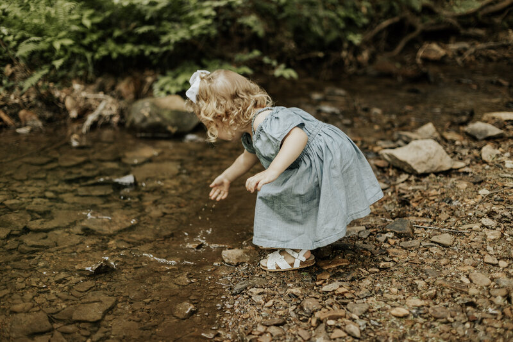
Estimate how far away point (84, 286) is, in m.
2.516
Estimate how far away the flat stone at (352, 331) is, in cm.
201.0
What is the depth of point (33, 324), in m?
2.164
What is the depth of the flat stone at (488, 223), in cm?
271.5
